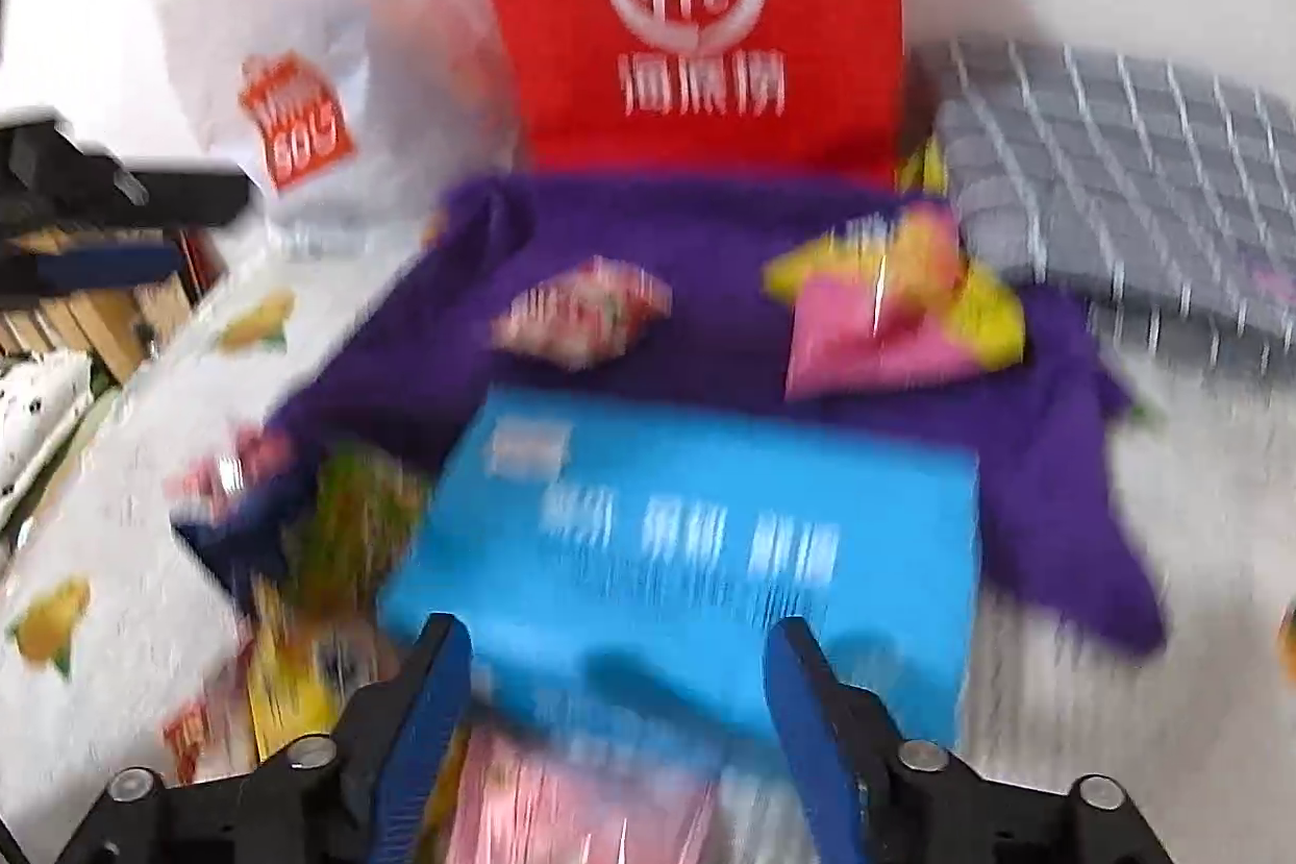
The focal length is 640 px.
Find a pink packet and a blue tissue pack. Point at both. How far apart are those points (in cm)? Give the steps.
Pink packet: pixel (538, 815), depth ≈ 15.8 cm
Blue tissue pack: pixel (618, 557), depth ≈ 16.1 cm
Gap in the image plane ≈ 7.7 cm
Depth gap = 16.1 − 15.8 = 0.3 cm
Straight-line distance = √(gap in the image plane² + depth gap²) = √(7.7² + 0.3²) = 7.7 cm
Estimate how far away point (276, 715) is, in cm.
14.2
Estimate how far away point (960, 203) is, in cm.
26.9
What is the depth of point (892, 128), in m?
0.299
